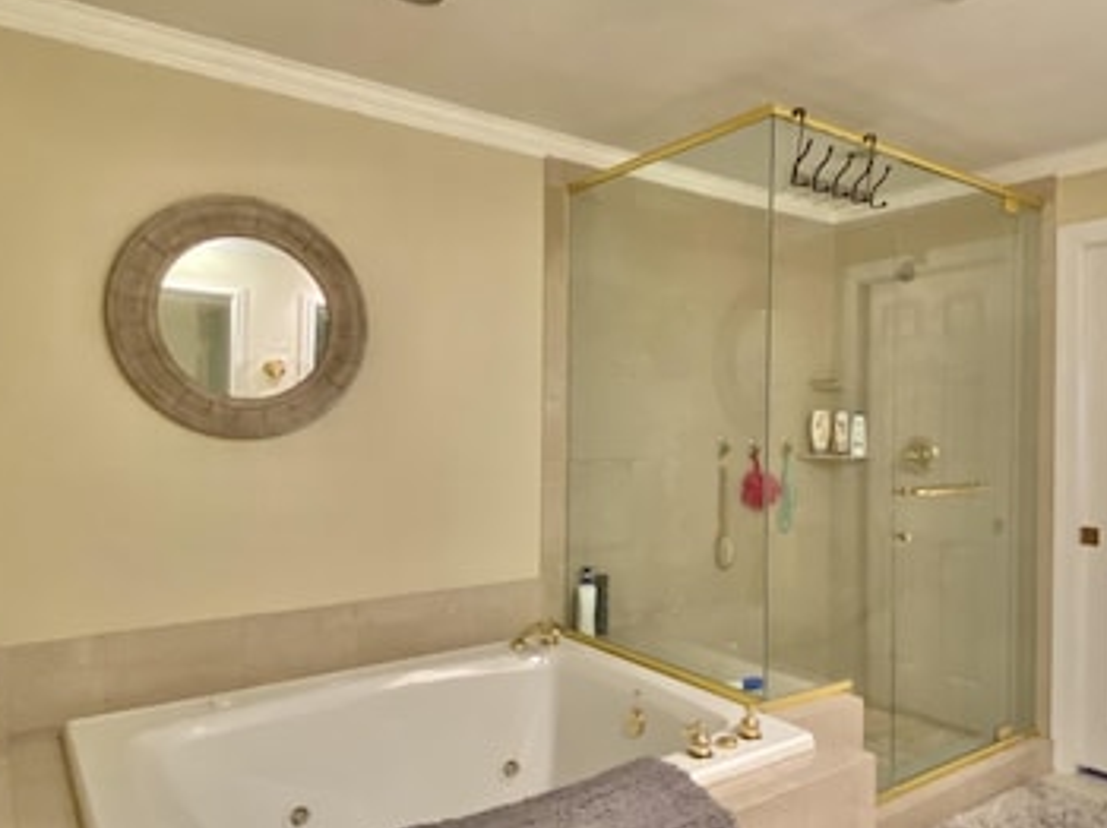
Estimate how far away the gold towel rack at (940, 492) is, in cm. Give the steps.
Edges: (894, 493), (986, 488)
Actual size ≈ 36.3 cm
Size in pixels = √((986 - 894)² + (493 - 488)²) = 92 px
Focal length ≈ 850 px
Distance from the camera = focal length × actual size / size in pixels = 850 × 36.3 / 92 = 335.4 cm
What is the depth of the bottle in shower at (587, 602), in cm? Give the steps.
Edges: (586, 567), (587, 635)
Actual size ≈ 24.2 cm
Size in pixels = √((587 - 586)² + (635 - 567)²) = 68 px
Distance from the camera = focal length × actual size / size in pixels = 850 × 24.2 / 68 = 302.5 cm
